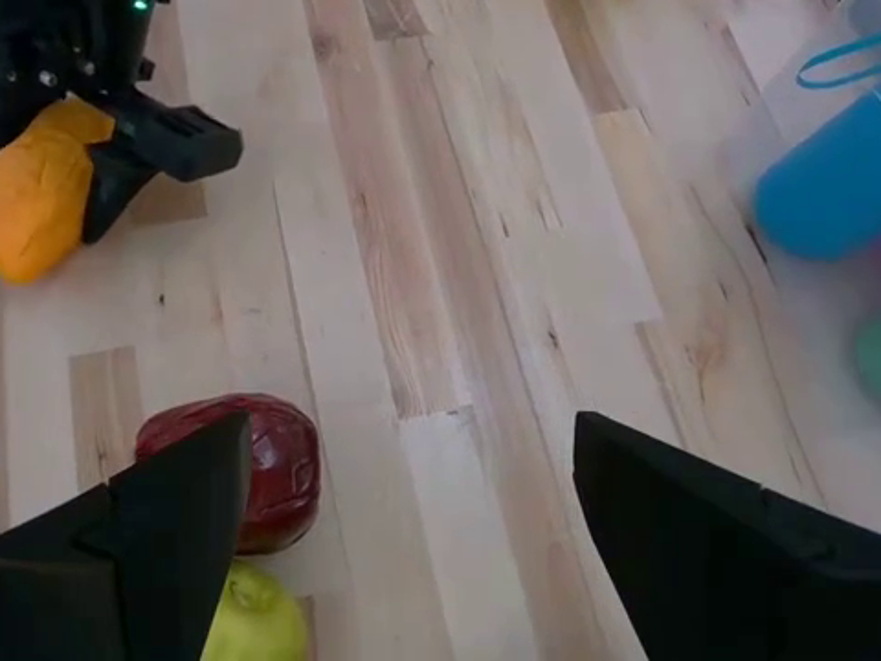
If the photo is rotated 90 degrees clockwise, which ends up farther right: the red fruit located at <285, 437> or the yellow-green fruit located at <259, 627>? the red fruit
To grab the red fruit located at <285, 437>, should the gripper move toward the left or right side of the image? left
